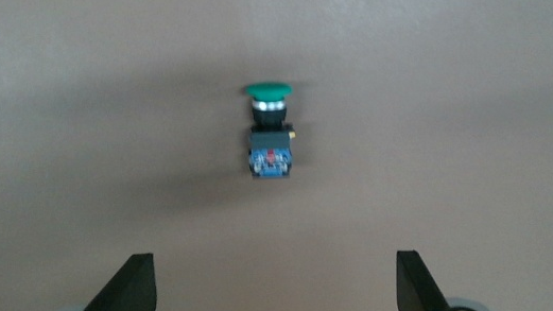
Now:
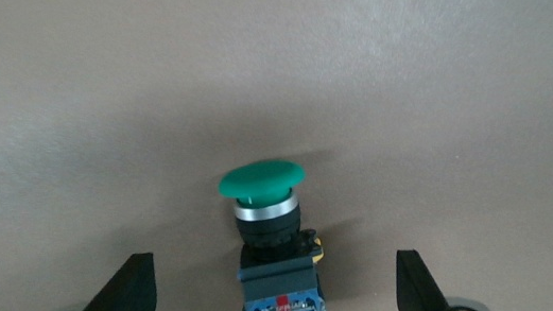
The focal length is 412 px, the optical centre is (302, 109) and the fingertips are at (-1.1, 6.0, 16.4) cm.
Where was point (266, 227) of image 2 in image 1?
[268, 113]
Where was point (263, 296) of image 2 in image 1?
[261, 148]
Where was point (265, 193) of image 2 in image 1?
[270, 96]
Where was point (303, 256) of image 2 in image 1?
[284, 131]
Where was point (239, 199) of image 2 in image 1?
[255, 97]
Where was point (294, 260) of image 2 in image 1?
[279, 132]
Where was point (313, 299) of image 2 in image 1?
[286, 154]
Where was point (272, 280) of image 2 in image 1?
[267, 140]
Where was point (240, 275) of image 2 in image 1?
[251, 135]
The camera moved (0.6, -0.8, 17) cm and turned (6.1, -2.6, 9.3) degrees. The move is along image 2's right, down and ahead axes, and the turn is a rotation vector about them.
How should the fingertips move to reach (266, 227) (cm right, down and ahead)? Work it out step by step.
In image 1: (268, 113)
Lens distortion: small
With the camera's turn undone = (268, 113) rotated by (-6.1, 2.6, -9.3) degrees = (291, 161)
Parallax in y = 161 - 227 = -66 px
Pixels from centre = 161 - 109 = 52 px
Depth = (focal length × move down - pixels from centre × move ahead) / parallax = (412 × (-0.8) - 52 × 17) / (-66) = (-329.6 - 884) / (-66) = -1213.6 / (-66) = 18.4 cm
Right of the camera = (x - centre x) × depth / focal length = (266 - 302) × 18.4 / 412 = -1.6 cm
Down from the camera = (y - centre y) × depth / focal length = (227 - 109) × 18.4 / 412 = 5.3 cm
From the fingertips = (right, down, depth) - fingertips = (-1.6, 5.3, 18.4) - (-1.1, 6.0, 16.4) = (-0.5, -0.7, 2.0) cm
Would the fingertips close on that exact spot? no
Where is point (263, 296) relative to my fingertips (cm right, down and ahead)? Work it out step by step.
In image 1: (261, 148)
Lens distortion: small
With the camera's turn undone = (261, 148) rotated by (-6.1, 2.6, -9.3) degrees = (290, 197)
Parallax in y = 197 - 296 = -99 px
Pixels from centre = 197 - 109 = 88 px
Depth = (focal length × move down - pixels from centre × move ahead) / parallax = (412 × (-0.8) - 88 × 17) / (-99) = (-329.6 - 1496) / (-99) = -1825.6 / (-99) = 18.4 cm
Right of the camera = (x - centre x) × depth / focal length = (263 - 302) × 18.4 / 412 = -1.7 cm
Down from the camera = (y - centre y) × depth / focal length = (296 - 109) × 18.4 / 412 = 8.4 cm
From the fingertips = (right, down, depth) - fingertips = (-1.7, 8.4, 18.4) - (-1.1, 6.0, 16.4) = (-0.6, 2.4, 2.0) cm
Would the fingertips close on that exact spot? no
